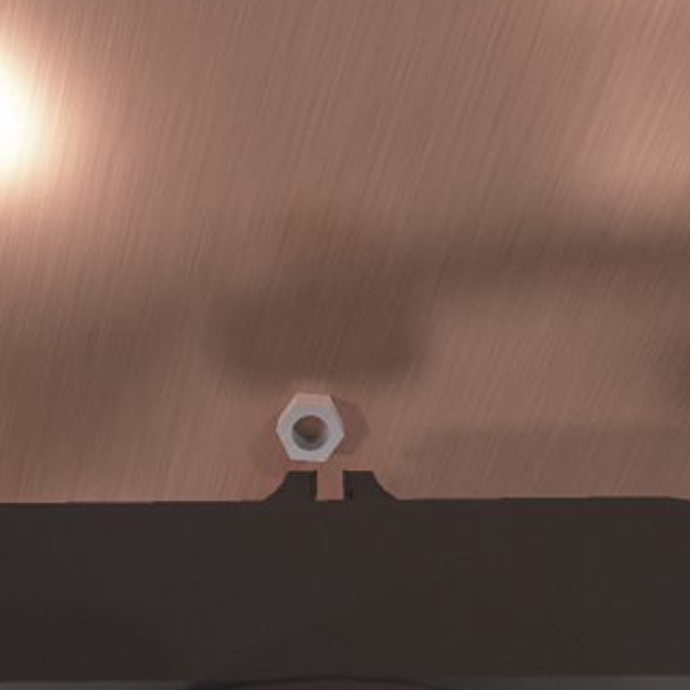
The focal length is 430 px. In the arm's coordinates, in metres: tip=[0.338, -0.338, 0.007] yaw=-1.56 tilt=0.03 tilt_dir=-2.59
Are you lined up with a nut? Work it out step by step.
Nut: at (314, 443)
Going straight down, the gripper lands at: (327, 415)
Gap right in the picture ≈ -0.004 m
Gap up in the picture ≈ -0.007 m
Picture right, in the arm's axes = (cos(yaw), sin(yaw)) = (cos(-1.56), sin(-1.56)) = (0.011, -1.000)
Picture up, in the arm's axes = (-sin(yaw), cos(yaw)) = (1.000, 0.011)
Move = gap right · picture right + gap up · picture up = -0.004 · (0.011, -1.000) + (-0.007) · (1.000, 0.011) = (-0.007, 0.004) m
Goal = tip + move = (0.338, -0.338) + (-0.007, 0.004) = (0.331, -0.334) m
Length of the move = √((-0.007)² + 0.004²) = 0.008 m
Lined up (within 0.02 m)? 0.008 < 0.02, so yes
